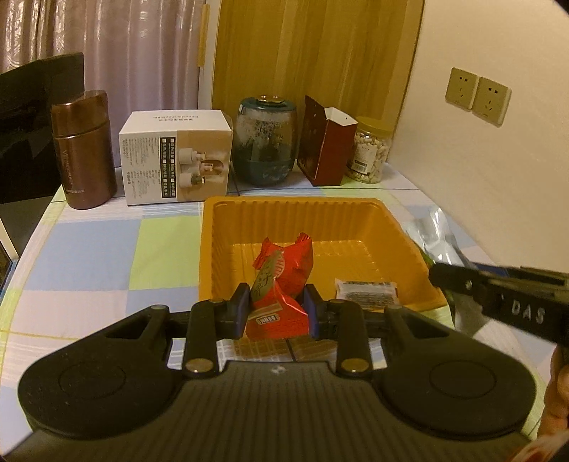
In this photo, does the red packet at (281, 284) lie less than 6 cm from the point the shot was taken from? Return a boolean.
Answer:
false
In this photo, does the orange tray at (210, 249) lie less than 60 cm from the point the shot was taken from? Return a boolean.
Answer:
true
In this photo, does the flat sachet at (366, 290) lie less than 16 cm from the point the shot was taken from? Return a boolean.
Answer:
false
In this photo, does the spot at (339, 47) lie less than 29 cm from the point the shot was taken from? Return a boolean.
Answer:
false
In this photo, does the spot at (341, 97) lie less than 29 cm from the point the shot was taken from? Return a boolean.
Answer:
false
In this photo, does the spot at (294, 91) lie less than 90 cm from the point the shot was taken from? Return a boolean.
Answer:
true
